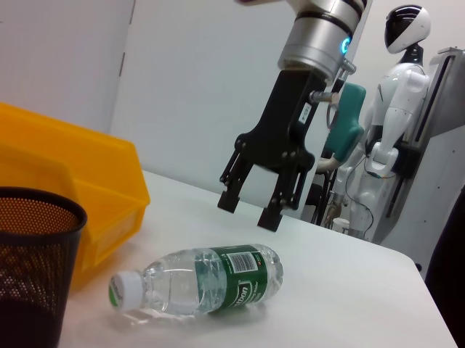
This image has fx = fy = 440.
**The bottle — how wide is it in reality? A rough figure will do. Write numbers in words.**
Six centimetres.

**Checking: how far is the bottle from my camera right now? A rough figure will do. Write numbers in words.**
Thirty-nine centimetres.

